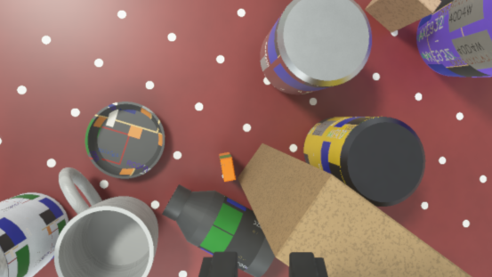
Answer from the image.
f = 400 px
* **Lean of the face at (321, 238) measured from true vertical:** 90 deg
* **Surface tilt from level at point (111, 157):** 1 deg
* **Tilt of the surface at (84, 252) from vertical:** 6 deg
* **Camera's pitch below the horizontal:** 84 deg
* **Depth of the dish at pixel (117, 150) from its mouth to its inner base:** 1.3 centimetres
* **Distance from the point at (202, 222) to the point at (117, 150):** 11.0 centimetres
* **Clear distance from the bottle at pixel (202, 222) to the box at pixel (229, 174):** 1.4 centimetres
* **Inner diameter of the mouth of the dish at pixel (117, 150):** 6.6 centimetres
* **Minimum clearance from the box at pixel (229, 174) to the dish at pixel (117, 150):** 5.2 centimetres
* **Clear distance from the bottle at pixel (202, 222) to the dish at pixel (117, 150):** 2.8 centimetres
